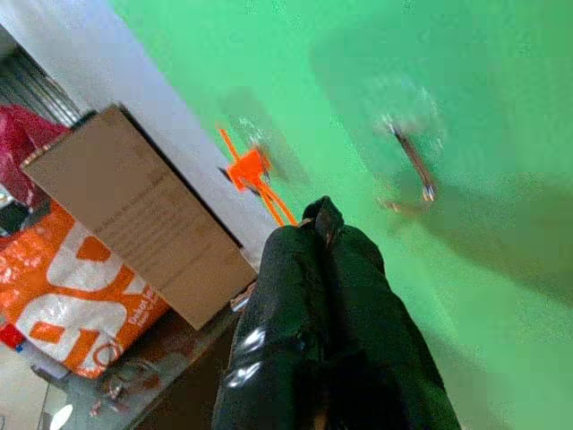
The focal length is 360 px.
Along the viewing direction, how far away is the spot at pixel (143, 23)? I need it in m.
0.209 m

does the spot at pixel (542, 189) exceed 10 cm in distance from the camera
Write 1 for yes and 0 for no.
0

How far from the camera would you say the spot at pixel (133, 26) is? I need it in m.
0.226 m

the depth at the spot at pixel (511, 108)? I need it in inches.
2.8 in

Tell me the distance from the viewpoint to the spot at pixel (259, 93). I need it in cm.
15.4 cm

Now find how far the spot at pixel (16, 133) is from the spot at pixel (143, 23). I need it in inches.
36.6 in

